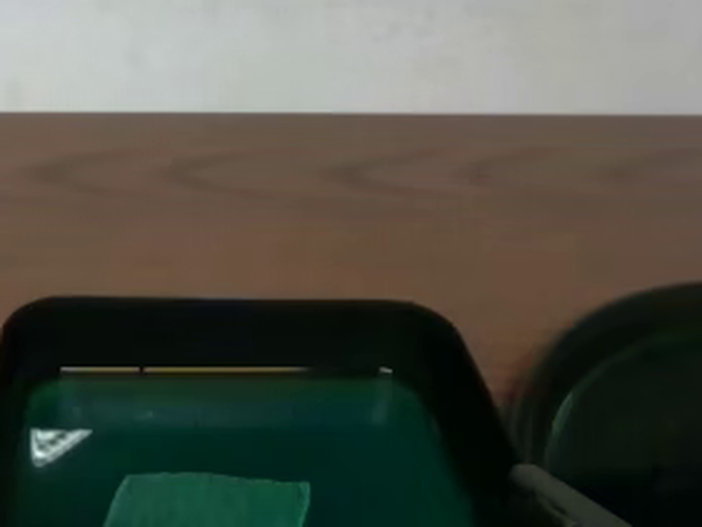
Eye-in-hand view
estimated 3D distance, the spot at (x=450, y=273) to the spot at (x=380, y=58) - 8.8 inches
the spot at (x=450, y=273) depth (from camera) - 18.5 inches
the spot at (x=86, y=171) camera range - 19.9 inches
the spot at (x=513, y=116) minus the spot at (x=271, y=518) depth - 16.2 inches
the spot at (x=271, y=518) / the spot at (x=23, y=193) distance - 11.7 inches
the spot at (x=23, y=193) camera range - 18.6 inches
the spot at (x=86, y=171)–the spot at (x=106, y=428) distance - 9.3 inches
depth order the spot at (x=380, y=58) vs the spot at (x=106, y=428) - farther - The spot at (x=380, y=58)
